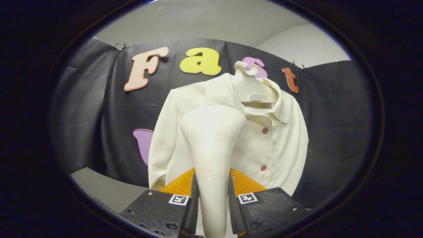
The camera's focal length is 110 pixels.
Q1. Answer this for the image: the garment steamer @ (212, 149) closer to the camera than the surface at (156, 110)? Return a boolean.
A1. True

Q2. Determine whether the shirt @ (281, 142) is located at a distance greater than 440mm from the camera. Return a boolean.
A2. False

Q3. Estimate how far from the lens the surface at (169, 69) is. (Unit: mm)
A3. 484

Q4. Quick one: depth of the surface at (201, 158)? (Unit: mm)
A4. 111

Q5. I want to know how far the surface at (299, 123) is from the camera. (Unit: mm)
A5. 243

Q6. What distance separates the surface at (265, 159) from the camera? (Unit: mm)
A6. 201

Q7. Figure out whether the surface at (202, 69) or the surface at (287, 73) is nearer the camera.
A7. surface at (202, 69)

